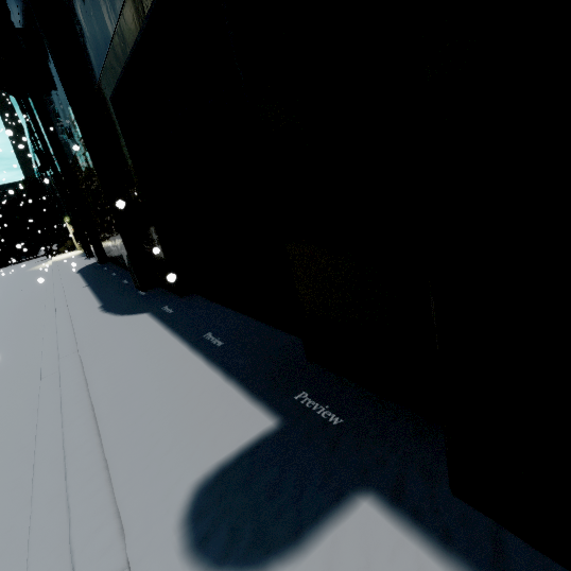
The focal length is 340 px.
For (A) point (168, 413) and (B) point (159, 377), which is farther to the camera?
(B) point (159, 377)

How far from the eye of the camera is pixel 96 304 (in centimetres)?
957

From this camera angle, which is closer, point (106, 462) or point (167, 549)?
point (167, 549)

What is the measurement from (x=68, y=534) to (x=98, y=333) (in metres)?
4.85

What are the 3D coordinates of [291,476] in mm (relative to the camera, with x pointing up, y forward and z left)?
(-1522, 2688, -39)

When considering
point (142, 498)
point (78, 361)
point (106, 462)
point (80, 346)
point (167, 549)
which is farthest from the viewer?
point (80, 346)

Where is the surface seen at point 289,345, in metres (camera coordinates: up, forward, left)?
(-0.84, 4.70, -0.04)

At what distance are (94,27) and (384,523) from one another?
8386 mm

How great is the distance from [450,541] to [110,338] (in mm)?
6393

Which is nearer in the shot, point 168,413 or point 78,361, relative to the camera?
point 168,413

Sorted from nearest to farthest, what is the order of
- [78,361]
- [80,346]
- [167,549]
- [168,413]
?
1. [167,549]
2. [168,413]
3. [78,361]
4. [80,346]

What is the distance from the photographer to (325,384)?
370cm

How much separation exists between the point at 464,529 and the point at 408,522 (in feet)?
1.03

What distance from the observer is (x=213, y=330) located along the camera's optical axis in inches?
227

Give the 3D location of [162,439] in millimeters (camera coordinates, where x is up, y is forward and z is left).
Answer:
(-1586, 3381, 1261)

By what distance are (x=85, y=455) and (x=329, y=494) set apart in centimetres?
254

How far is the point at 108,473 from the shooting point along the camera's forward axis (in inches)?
121

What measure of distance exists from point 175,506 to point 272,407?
126 cm

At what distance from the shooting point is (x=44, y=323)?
9939mm

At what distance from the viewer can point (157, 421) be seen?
12.1 ft

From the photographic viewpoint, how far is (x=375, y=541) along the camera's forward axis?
211 cm

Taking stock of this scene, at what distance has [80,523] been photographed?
2.61 metres

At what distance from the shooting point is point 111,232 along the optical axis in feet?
44.0
